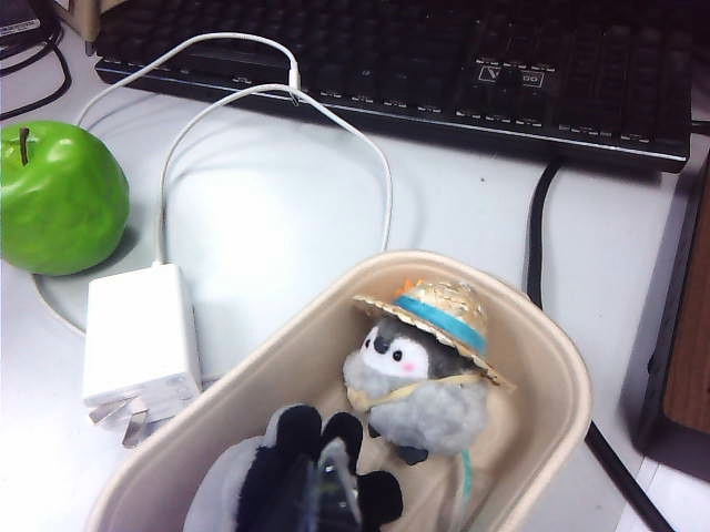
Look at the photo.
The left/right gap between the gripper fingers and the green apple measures 5.5in to the left.
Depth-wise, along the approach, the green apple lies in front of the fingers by 6.6in.
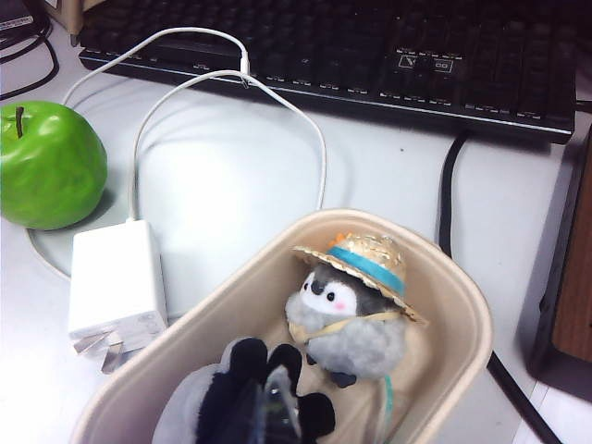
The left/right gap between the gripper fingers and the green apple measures 5.5in to the left.
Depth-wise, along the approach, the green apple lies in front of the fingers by 6.5in.
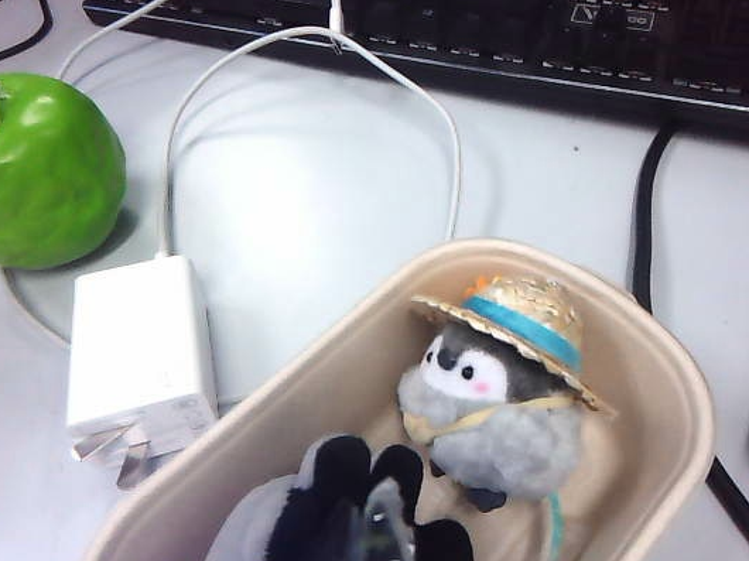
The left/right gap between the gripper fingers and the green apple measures 5.5in to the left.
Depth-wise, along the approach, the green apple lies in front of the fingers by 6.5in.
